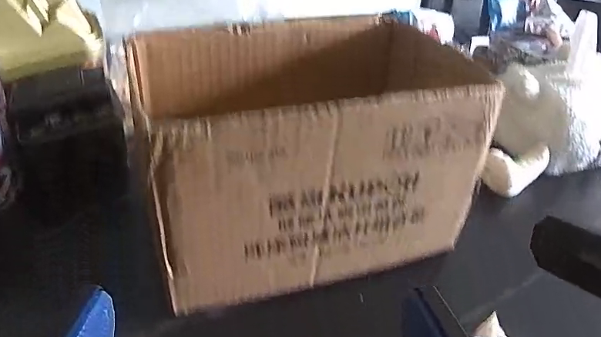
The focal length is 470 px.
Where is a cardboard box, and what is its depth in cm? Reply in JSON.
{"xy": [307, 151], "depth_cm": 25.5}
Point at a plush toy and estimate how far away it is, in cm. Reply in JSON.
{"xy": [572, 113], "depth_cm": 41.7}
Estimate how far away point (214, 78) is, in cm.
37.7
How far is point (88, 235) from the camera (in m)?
0.386
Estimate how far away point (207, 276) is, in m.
0.298
